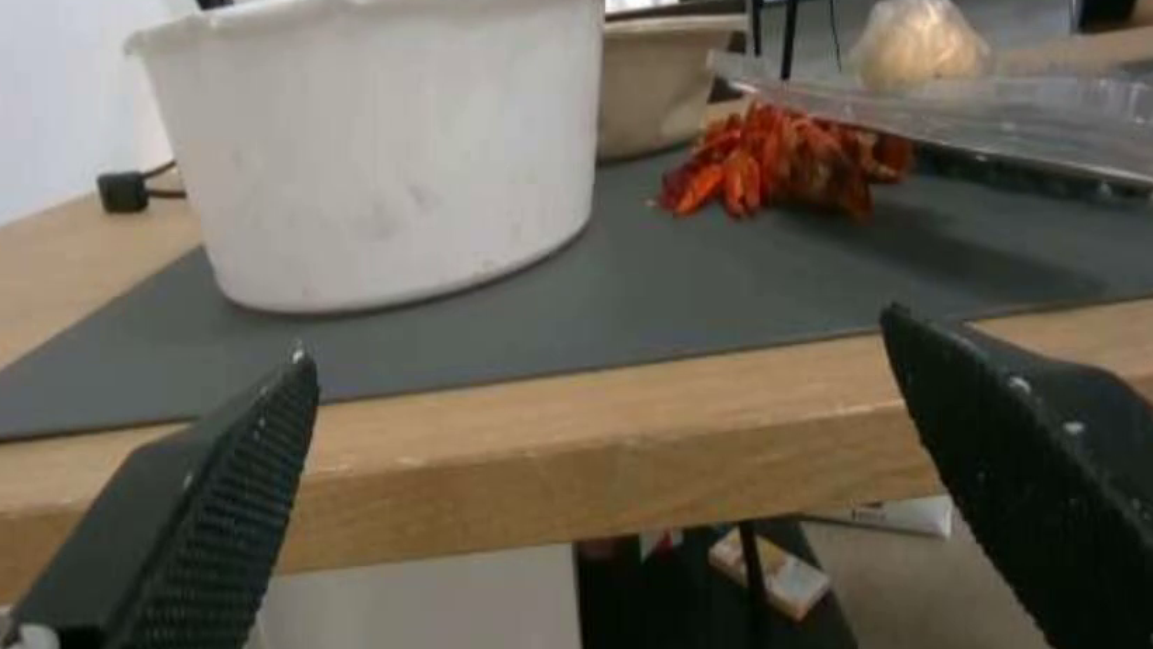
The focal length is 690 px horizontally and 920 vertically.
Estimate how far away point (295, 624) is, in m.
0.99
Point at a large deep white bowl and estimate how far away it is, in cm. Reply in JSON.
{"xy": [381, 139], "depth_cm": 25.3}
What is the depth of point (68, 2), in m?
0.82
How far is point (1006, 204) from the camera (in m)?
0.28
